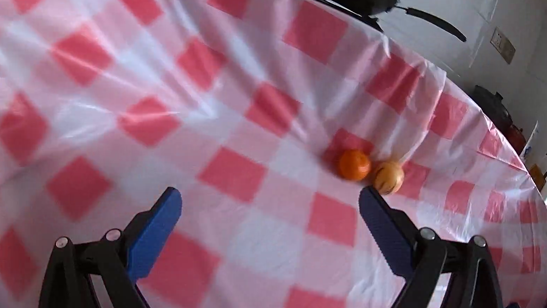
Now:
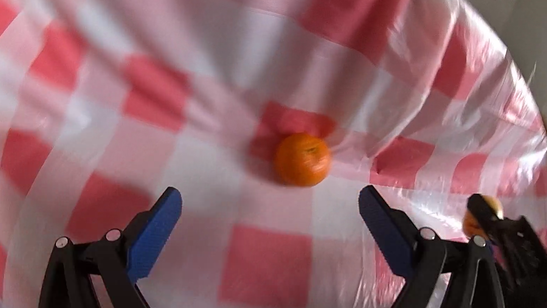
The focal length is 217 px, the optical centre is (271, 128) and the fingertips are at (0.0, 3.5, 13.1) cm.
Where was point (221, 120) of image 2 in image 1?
[310, 135]
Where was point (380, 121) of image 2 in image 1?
[398, 147]
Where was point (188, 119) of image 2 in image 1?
[290, 131]
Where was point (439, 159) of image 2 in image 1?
[435, 179]
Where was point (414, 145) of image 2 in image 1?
[418, 167]
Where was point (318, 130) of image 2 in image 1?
[364, 149]
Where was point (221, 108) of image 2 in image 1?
[312, 127]
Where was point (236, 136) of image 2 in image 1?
[317, 146]
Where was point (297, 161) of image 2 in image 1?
[351, 166]
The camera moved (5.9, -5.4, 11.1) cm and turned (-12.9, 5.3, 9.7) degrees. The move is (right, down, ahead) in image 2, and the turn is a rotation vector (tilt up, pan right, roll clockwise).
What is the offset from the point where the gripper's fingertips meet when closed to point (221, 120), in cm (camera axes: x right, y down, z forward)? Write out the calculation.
Match in image 1: (310, 135)
Lens distortion: small
Corrected for the turn = (310, 135) rotated by (12.9, -5.3, -9.7) degrees = (287, 81)
Shift in x = 287 − 221 = 66 px
Pixels from centre = 287 − 271 = 16 px
Depth = (focal length × move right − pixels from centre × move ahead) / shift = (217 × 5.9 − 16 × 11.1) / 66 = (1280.3 − 177.6) / 66 = 1102.7 / 66 = 16.7 cm
Right of the camera = (x − centre x) × depth / focal length = (221 − 271) × 16.7 / 217 = -3.8 cm
Down from the camera = (y − centre y) × depth / focal length = (120 − 128) × 16.7 / 217 = -0.6 cm
From the fingertips = (right, down, depth) − fingertips = (-3.8, -0.6, 16.7) − (0.0, 3.5, 13.1) = (-3.8, -4.1, 3.6) cm
Would the fingertips close on that exact spot? no
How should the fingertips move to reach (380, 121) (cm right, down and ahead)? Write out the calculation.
Match in image 1: (398, 147)
Lens distortion: significant, but it mostly cancels in the depth
Corrected for the turn = (398, 147) rotated by (12.9, -5.3, -9.7) degrees = (371, 79)
Shift in y = 79 − 121 = -42 px
Pixels from centre = 79 − 128 = -49 px
Depth = (focal length × move down − pixels from centre × move ahead) / shift = (217 × (-5.4) − (-49) × 11.1) / (-42) = (-1171.8 − (-543.9)) / (-42) = -627.9 / (-42) = 14.9 cm
Right of the camera ≈ 8.2 cm
Down from the camera ≈ -0.6 cm
From the fingertips = (right, down, depth) − fingertips = (8.2, -0.6, 14.9) − (0.0, 3.5, 13.1) = (8.2, -4.1, 1.8) cm
Would the fingertips close on that exact spot? no
